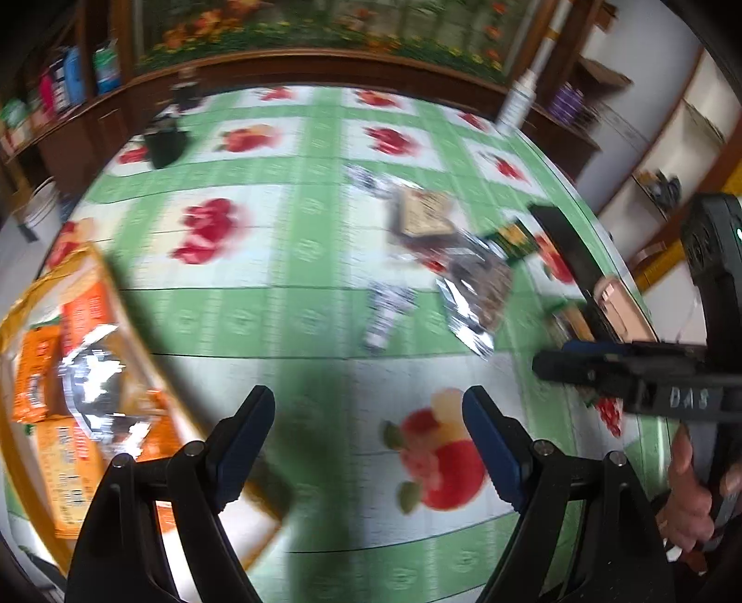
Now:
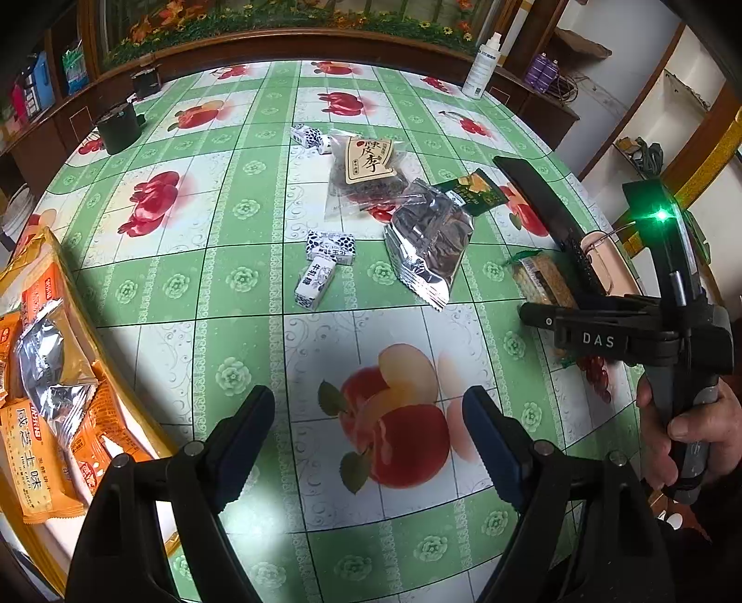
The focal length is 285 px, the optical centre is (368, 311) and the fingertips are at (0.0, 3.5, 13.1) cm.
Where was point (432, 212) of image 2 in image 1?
[479, 266]
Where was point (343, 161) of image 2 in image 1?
[401, 211]
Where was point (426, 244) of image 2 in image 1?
[473, 296]
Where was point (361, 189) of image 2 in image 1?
[418, 240]
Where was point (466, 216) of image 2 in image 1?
[507, 268]
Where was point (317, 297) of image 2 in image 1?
[381, 344]
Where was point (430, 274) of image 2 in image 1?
[475, 324]
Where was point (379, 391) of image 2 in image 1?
[431, 429]
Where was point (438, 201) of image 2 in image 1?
[484, 255]
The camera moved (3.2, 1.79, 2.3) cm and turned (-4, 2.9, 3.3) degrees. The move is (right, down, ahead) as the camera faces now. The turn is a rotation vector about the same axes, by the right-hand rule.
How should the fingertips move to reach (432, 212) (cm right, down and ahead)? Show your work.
Match in image 1: (479, 266)
Lens distortion: too large to triangulate
Estimated depth ≈ 20.9 cm
Right of the camera ≈ 5.0 cm
Down from the camera ≈ -7.7 cm
From the fingertips = (right, down, depth) − fingertips = (5.0, -7.7, 20.9) − (0.0, 3.5, 13.1) = (5.0, -11.2, 7.8) cm
Between the fingers? no
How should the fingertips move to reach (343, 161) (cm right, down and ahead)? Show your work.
Match in image 1: (401, 211)
Lens distortion: too large to triangulate
Estimated depth ≈ 21.5 cm
Right of the camera ≈ -2.1 cm
Down from the camera ≈ -12.6 cm
From the fingertips = (right, down, depth) − fingertips = (-2.1, -12.6, 21.5) − (0.0, 3.5, 13.1) = (-2.1, -16.1, 8.4) cm
Between the fingers? no
